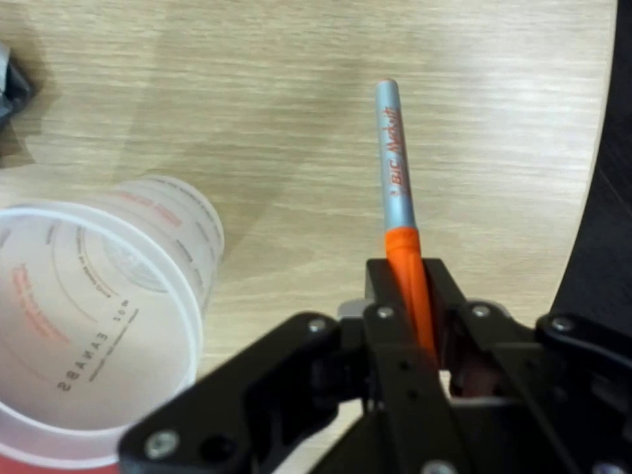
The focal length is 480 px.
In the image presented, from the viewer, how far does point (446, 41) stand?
227 mm

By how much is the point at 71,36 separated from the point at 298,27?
0.11m

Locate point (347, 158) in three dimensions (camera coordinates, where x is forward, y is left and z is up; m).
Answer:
(0.245, -0.016, 0.040)

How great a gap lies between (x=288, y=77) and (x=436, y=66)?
0.07m

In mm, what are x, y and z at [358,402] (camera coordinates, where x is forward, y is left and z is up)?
(298, -26, -102)

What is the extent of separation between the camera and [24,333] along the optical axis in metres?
0.19

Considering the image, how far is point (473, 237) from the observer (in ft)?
0.85

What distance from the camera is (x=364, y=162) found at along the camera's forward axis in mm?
246

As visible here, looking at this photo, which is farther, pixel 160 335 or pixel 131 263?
pixel 131 263

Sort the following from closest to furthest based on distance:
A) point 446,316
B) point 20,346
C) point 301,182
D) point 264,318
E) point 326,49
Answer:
point 446,316, point 20,346, point 326,49, point 301,182, point 264,318

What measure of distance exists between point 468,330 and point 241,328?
181mm

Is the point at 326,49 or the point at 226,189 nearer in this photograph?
the point at 326,49

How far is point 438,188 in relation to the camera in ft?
0.82

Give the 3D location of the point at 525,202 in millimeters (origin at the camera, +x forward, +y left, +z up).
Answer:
(254, -110, 18)

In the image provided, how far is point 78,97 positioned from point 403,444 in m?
0.23

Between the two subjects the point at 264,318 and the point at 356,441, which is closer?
the point at 356,441

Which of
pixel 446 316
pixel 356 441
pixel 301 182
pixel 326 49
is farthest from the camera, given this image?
pixel 301 182

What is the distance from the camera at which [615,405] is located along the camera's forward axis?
110 millimetres

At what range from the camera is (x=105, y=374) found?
0.662 feet

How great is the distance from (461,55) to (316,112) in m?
0.07

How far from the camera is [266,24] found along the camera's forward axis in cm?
22.4

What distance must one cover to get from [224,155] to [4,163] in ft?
0.37

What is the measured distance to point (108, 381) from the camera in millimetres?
198
